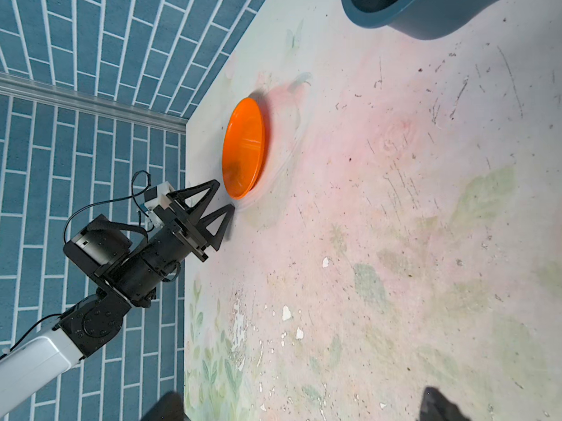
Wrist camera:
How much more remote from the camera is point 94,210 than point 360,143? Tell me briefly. 470 mm, approximately.
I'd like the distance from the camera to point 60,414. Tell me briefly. Around 655 mm.
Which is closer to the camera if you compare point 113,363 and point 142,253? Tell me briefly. point 142,253
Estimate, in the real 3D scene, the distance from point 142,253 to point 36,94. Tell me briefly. It comes to 560 mm.
